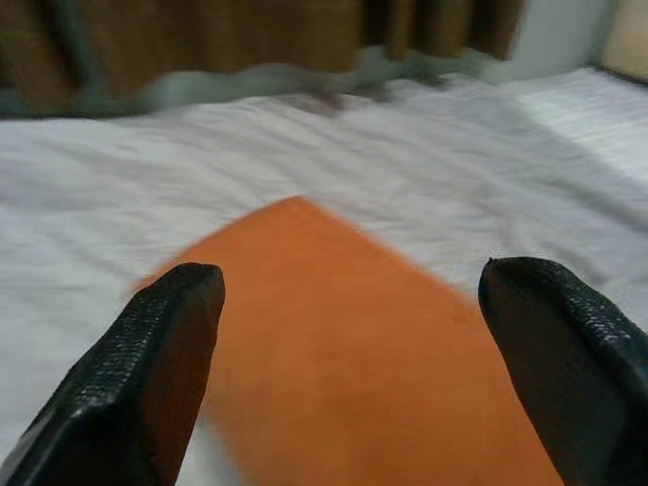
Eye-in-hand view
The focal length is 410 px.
(1) Looking at this photo, what's the depth of the surface at (541, 331)? A rough figure will do.
Solution: 3 inches.
(2) Depth-wise, which is further back, the surface at (514, 336) or the surface at (67, 219)?
Solution: The surface at (67, 219).
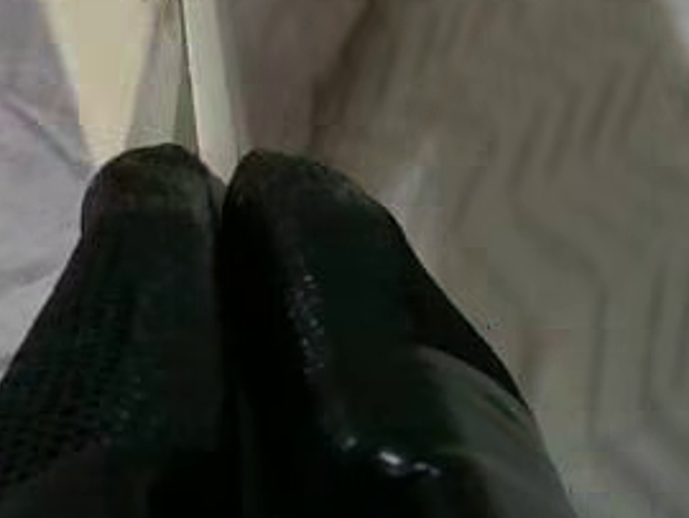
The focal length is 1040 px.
(3) Looking at this photo, what's the depth of the surface at (641, 111)? A rough figure will do.
Solution: 11 inches.
(4) Depth-wise, which is further back, the surface at (52, 185) or the surface at (687, 95)?
Solution: The surface at (52, 185).
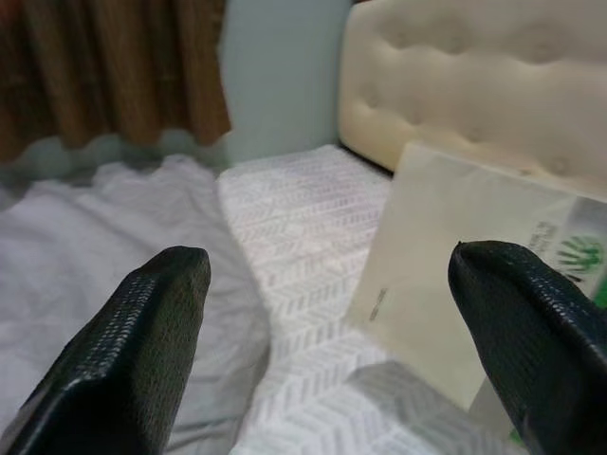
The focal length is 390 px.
(5) Looking at this photo, what's the depth of the surface at (414, 217)? A rough figure will do.
Solution: 14 inches.
(6) Depth-wise, which is further back, the surface at (52, 288) or the surface at (64, 187)?
Solution: The surface at (64, 187).
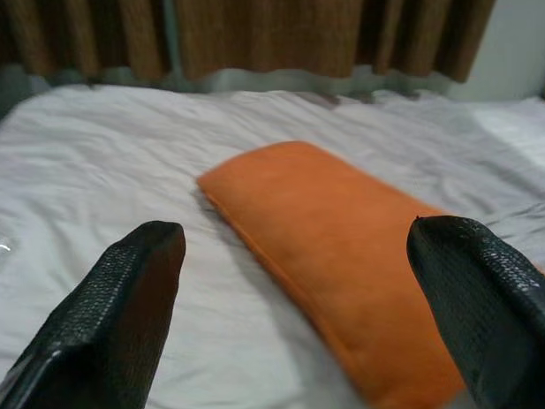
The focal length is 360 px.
(7) Looking at this photo, what's the depth of the surface at (329, 240)? A rough figure will do.
Solution: 15 inches.
(8) Depth-wise, which is further back, the surface at (396, 341) or the surface at (426, 71)?
Solution: The surface at (426, 71).
